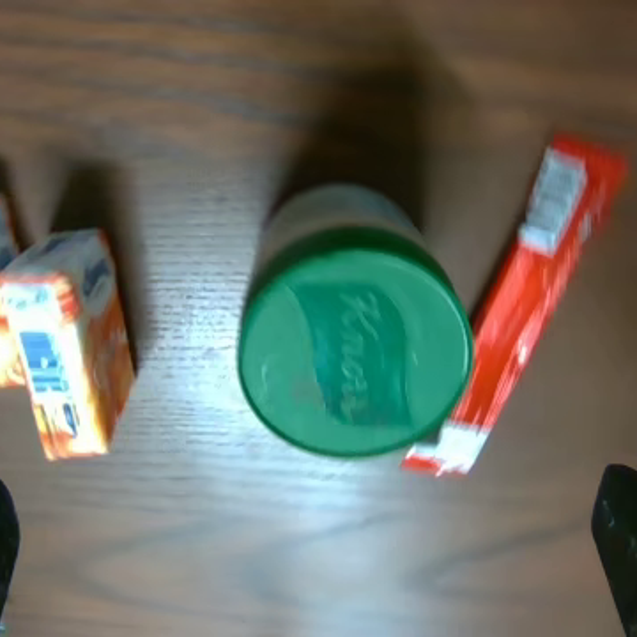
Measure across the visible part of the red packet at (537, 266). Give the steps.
Real span ≈ 15.1 cm
Edges: (442, 475), (593, 146)
Span in pixels = √((593 - 442)² + (475 - 146)²) = 362 px
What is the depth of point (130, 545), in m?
0.301
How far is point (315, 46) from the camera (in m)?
0.203
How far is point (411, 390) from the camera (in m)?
0.161
